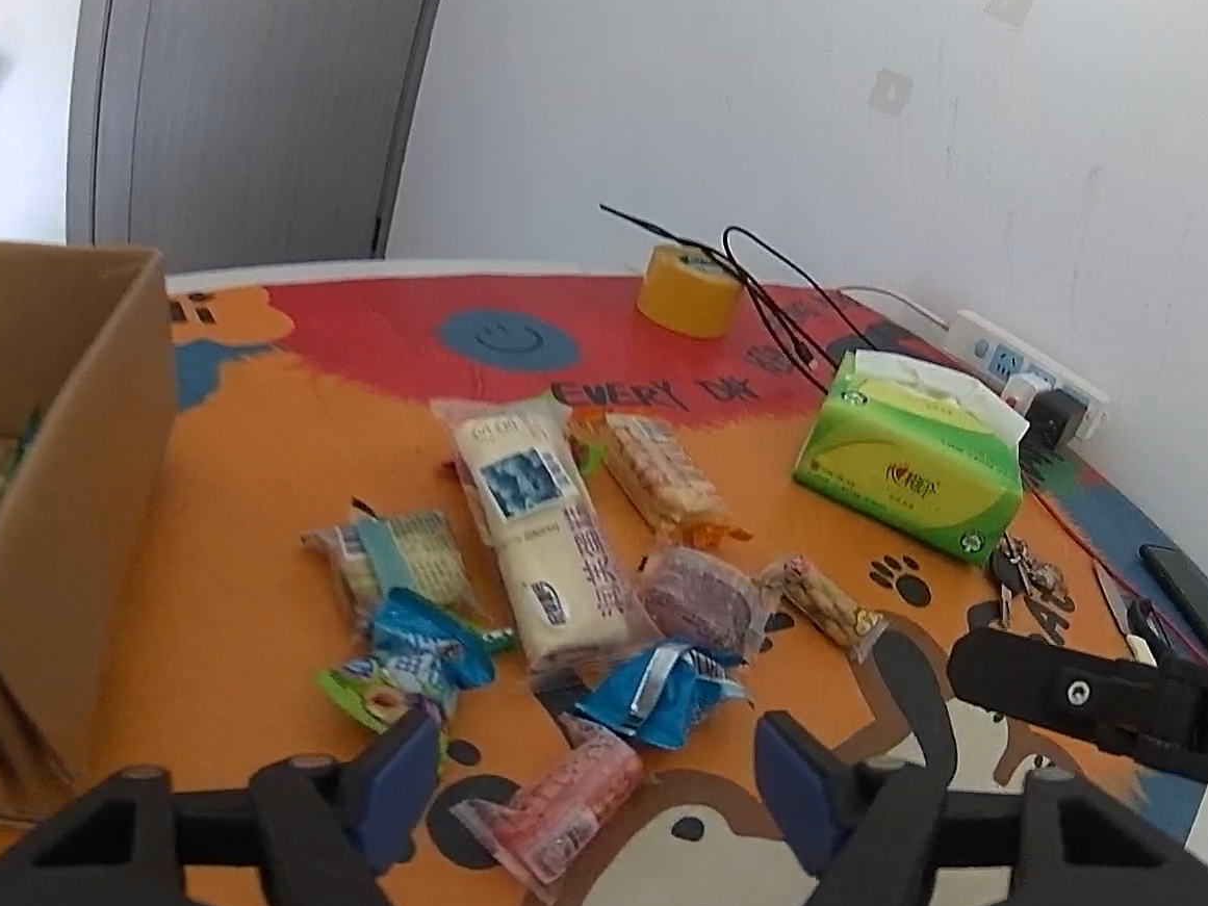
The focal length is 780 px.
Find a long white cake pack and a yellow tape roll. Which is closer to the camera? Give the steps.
Long white cake pack: pixel (546, 534), depth: about 29.6 cm
Yellow tape roll: pixel (689, 300), depth: about 58.2 cm
Depths: 29.6 < 58.2
Closer to the camera: long white cake pack
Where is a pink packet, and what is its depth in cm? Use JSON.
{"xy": [557, 804], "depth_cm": 22.5}
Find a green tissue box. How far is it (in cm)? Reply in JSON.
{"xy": [916, 461], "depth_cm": 41.6}
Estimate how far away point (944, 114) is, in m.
0.75
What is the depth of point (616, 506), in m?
0.39
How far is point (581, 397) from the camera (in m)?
0.47
